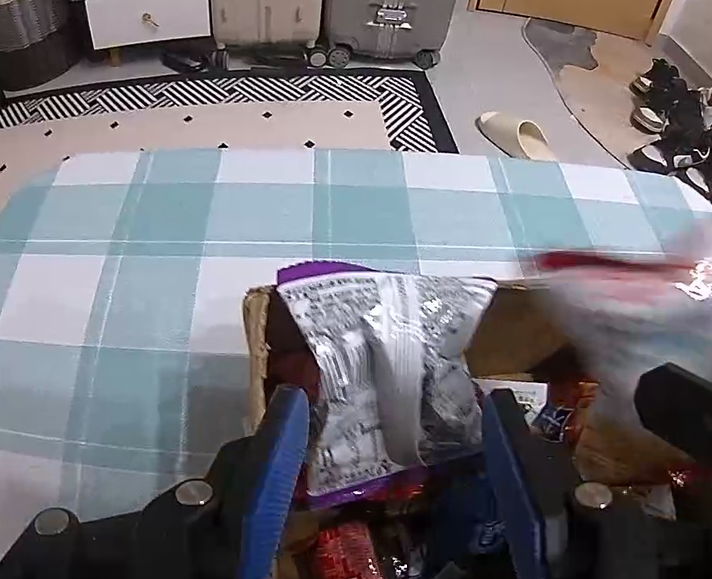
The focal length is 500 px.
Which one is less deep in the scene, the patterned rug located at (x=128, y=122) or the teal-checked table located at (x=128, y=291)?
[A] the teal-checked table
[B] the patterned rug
[A]
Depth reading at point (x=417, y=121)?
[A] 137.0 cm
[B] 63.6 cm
[A]
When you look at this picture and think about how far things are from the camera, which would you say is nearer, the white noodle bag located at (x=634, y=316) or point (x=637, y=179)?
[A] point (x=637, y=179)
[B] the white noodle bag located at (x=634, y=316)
[B]
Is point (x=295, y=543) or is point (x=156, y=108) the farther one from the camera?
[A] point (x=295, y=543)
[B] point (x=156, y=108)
[B]
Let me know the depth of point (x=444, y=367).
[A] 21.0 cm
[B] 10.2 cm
[A]
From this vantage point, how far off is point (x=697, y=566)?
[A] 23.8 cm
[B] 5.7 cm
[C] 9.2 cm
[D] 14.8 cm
[B]
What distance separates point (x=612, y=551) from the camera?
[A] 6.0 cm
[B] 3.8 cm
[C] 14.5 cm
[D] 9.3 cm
[A]
